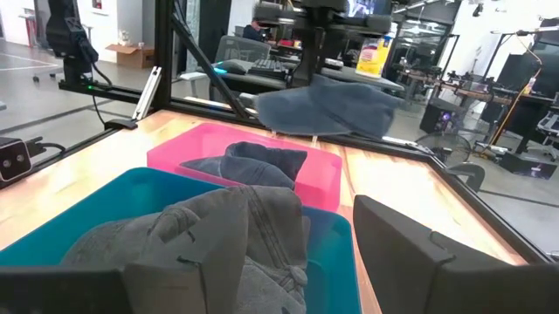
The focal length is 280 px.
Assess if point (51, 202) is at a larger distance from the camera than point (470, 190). No
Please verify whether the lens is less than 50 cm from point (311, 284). Yes
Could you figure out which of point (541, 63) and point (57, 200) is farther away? Point (541, 63)
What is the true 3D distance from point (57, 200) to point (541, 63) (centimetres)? Approximately 486.2 cm
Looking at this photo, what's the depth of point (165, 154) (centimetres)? Approximately 38.5 cm
